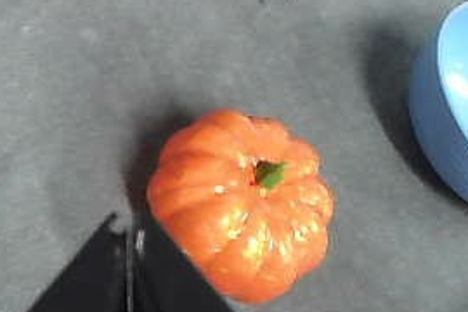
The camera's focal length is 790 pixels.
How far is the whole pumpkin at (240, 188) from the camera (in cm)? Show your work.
Real size ≈ 8.0 cm
Opposite edges: (189, 126), (308, 271)
Size in pixels = sqrt((308 - 189)^2 + (271 - 126)^2) = 188 px
Distance from the camera = focal length * real size / size in pixels = 790 * 8.0 / 188 = 33.6 cm
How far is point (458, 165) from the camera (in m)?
0.422
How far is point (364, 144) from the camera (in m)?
0.451
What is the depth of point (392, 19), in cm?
51.6
